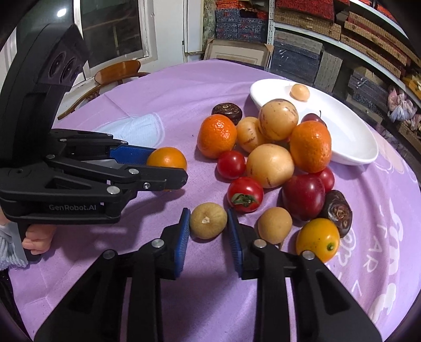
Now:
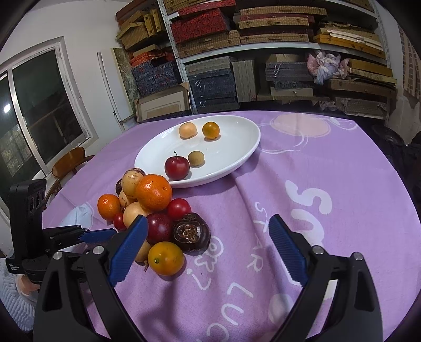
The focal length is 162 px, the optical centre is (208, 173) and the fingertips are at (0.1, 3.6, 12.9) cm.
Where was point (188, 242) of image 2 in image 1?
[341, 227]
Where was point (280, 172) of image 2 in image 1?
[385, 187]
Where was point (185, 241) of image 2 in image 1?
[340, 225]
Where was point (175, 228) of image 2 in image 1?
[331, 205]
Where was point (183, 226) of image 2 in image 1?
[338, 205]
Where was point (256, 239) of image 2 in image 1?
[375, 242]
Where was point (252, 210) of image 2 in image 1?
[378, 213]
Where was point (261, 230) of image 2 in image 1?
[383, 235]
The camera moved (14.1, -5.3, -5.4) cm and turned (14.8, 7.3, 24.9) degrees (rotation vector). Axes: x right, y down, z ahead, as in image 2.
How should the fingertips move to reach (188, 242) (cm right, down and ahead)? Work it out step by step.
Same point in image 1: (341, 227)
Lens distortion: too large to triangulate
Depth by eye ≈ 16.1 cm
Right of the camera ≈ -2.1 cm
Down from the camera ≈ 7.4 cm
From the fingertips = (right, down, depth) - fingertips = (-2.1, 7.4, 16.1) - (0.1, 3.6, 12.9) = (-2.2, 3.8, 3.2) cm
If I closed now, would that point be between the fingertips? no
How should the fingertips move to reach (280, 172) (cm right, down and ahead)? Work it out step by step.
Same point in image 1: (385, 187)
Lens distortion: too large to triangulate
Depth by eye ≈ 22.4 cm
Right of the camera ≈ 10.8 cm
Down from the camera ≈ -0.1 cm
From the fingertips = (right, down, depth) - fingertips = (10.8, -0.1, 22.4) - (0.1, 3.6, 12.9) = (10.7, -3.7, 9.5) cm
If I closed now, would that point be between the fingertips? no
